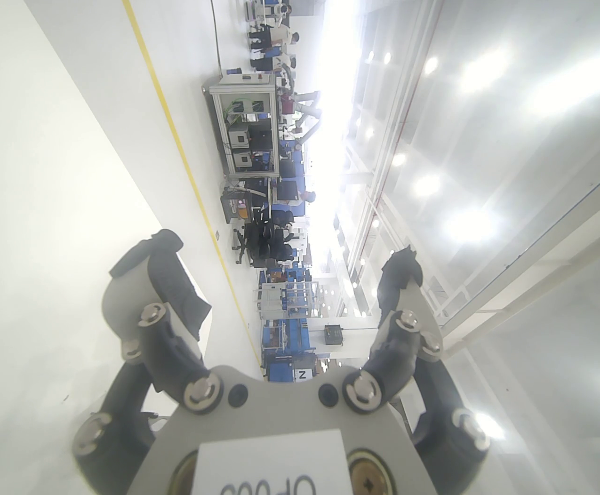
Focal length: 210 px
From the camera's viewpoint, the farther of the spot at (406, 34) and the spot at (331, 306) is the spot at (331, 306).
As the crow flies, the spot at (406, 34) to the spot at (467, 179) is 3.85 m.
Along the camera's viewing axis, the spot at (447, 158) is 4.63 m out.
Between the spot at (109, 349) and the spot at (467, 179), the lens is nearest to the spot at (109, 349).
